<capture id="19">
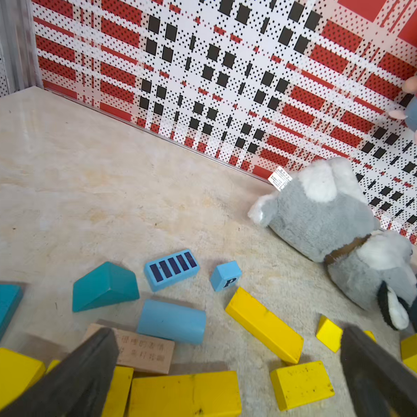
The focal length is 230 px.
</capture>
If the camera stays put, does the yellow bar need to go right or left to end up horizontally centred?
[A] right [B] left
[A] right
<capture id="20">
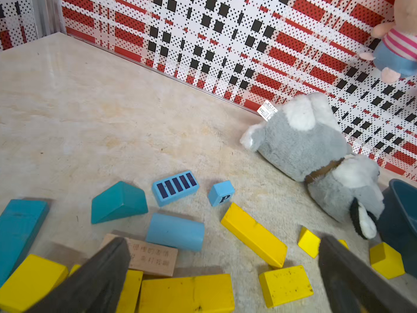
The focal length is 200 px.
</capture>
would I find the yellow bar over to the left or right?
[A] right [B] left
[B] left
